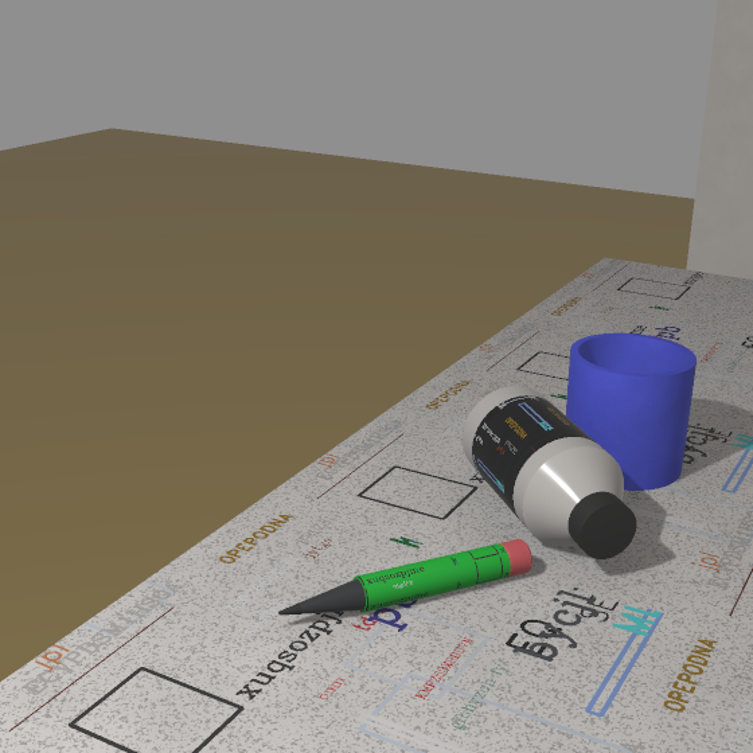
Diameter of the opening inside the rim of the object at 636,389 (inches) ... 2.5
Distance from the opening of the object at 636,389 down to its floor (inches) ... 2.5
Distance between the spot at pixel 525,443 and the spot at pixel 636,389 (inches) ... 3.2
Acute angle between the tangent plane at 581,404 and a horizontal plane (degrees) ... 89
